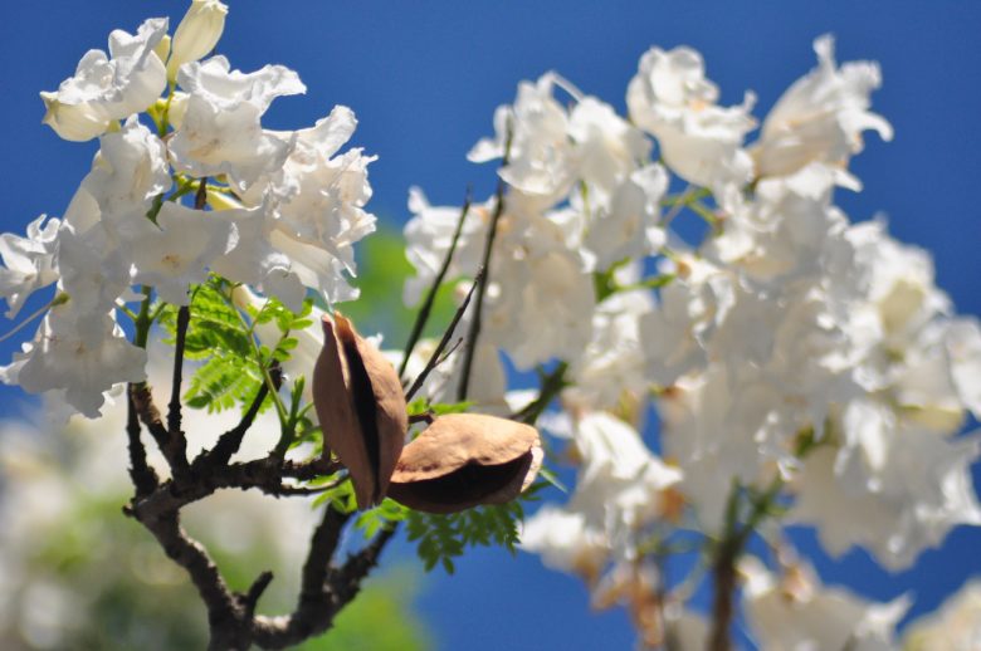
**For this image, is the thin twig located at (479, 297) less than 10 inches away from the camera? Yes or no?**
no

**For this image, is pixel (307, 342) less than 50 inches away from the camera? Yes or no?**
yes

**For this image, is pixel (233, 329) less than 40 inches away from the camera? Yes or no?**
yes

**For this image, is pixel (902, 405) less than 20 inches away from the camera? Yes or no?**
no

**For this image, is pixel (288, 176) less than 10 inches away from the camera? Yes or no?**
no

